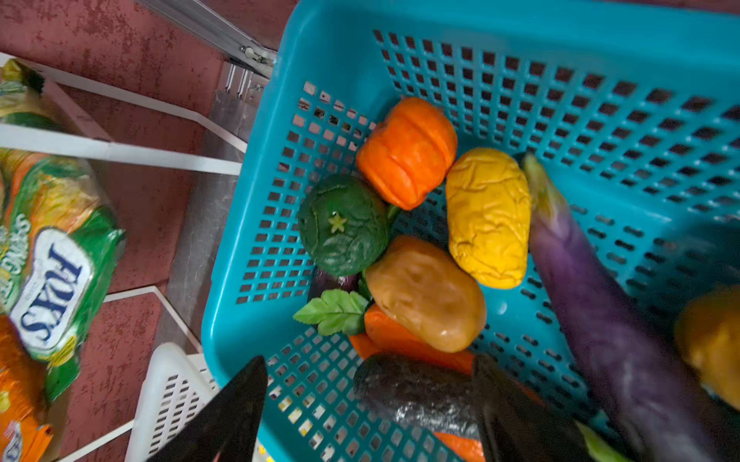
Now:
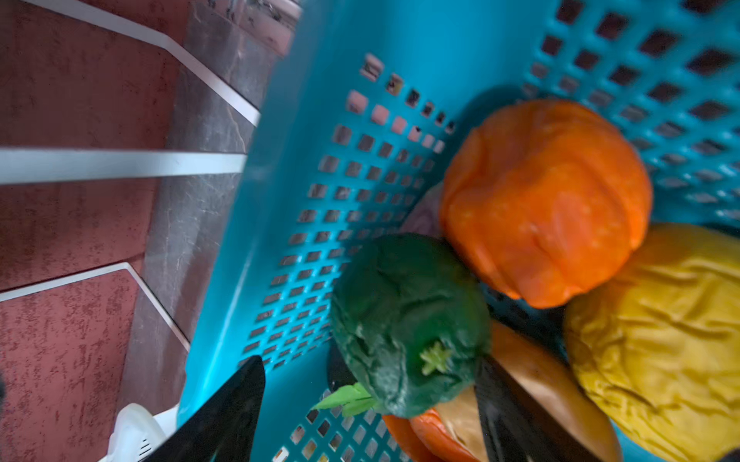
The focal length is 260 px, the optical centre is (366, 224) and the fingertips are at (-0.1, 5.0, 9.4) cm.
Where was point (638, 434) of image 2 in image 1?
[477, 271]
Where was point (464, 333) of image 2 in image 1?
[354, 209]
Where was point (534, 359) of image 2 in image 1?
[424, 246]
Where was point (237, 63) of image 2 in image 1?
[242, 122]
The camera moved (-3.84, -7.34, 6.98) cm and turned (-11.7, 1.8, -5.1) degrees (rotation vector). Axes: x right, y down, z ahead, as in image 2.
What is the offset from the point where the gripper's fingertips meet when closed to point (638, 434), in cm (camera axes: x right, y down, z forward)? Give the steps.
In image 1: (477, 271)
Lens distortion: small
Without the rotation = (477, 271) rotated by (11.7, -1.8, 5.1) degrees = (463, 226)
Disparity in y = 226 - 434 = -208 px
Pixels from centre = 226 - 224 = 2 px
Depth = (focal length * move down - pixels from centre * move ahead) / disparity = (260 * (-7.34) - 2 * 6.98) / (-208) = (-1908.4 - 13.96) / (-208) = -1922.36 / (-208) = 9.2 cm
Right of the camera ≈ 9.7 cm
Down from the camera ≈ 7.0 cm
From the fingertips = (right, down, depth) - fingertips = (9.7, 7.0, 9.2) - (-0.1, 5.0, 9.4) = (9.8, 2.0, -0.2) cm
Is that point where the fingertips would close? no
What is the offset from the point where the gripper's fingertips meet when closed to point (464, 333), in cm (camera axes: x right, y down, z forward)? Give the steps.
In image 1: (354, 209)
Lens distortion: small
Without the rotation = (354, 209) rotated by (11.7, -1.8, 5.1) degrees = (349, 153)
Disparity in y = 153 - 333 = -180 px
Pixels from centre = 153 - 224 = -71 px
Depth = (focal length * move down - pixels from centre * move ahead) / disparity = (260 * (-7.34) - (-71) * 6.98) / (-180) = (-1908.4 - (-495.58)) / (-180) = -1412.82 / (-180) = 7.8 cm
Right of the camera ≈ 3.0 cm
Down from the camera ≈ 3.1 cm
From the fingertips = (right, down, depth) - fingertips = (3.0, 3.1, 7.8) - (-0.1, 5.0, 9.4) = (3.1, -1.9, -1.6) cm
Is that point where the fingertips would close? no
